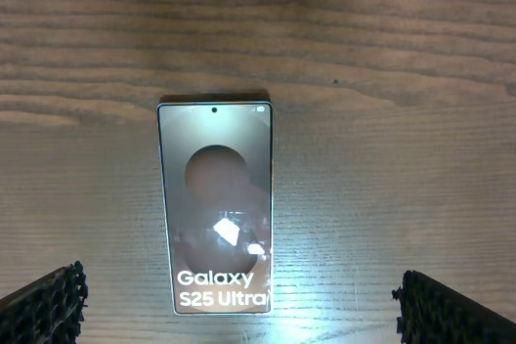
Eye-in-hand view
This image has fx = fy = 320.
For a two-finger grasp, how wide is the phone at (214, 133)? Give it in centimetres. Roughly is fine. 8
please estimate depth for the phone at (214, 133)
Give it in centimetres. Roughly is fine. 21
